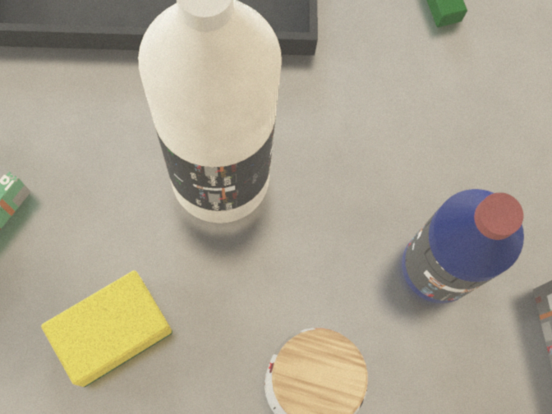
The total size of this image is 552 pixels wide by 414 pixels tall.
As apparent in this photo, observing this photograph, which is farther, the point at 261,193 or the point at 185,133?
the point at 261,193

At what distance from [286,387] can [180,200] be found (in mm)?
203

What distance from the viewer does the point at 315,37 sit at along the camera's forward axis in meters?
0.719

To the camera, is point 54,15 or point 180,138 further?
point 54,15

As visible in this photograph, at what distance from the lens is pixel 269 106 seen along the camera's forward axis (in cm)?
50.0

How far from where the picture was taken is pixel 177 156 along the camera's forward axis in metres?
0.553

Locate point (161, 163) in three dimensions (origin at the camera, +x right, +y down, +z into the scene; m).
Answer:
(-0.103, -0.039, 0.712)

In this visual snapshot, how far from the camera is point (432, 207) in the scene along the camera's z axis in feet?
2.335

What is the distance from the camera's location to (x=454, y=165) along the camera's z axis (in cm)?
72.4

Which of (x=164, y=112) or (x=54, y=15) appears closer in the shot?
(x=164, y=112)

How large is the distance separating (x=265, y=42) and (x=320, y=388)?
250 mm

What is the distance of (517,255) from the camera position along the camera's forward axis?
1.883 feet

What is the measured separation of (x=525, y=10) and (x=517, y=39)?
34mm

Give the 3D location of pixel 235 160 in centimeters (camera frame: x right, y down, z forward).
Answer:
(-2.8, -3.2, 54.6)

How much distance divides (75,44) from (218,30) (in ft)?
1.140

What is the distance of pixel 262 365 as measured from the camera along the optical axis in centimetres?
66.8

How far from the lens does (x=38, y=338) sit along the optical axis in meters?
0.666
